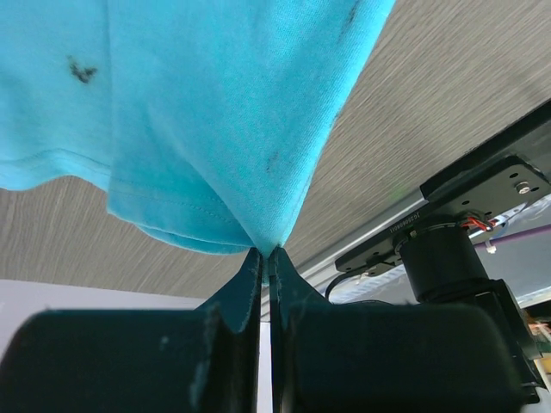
Question: I'm checking: pixel <133, 32> further than 0.2 m from the camera?
Answer: No.

Question: How far away from the viewer does pixel <276, 253> sit?
Answer: 0.128 m from the camera.

Question: Camera-to-pixel <335, 282> range?
Answer: Pixel <335, 282> sits about 0.390 m away.

Question: Is it more than 0.012 m from the camera to pixel <377, 399>?
Answer: Yes.

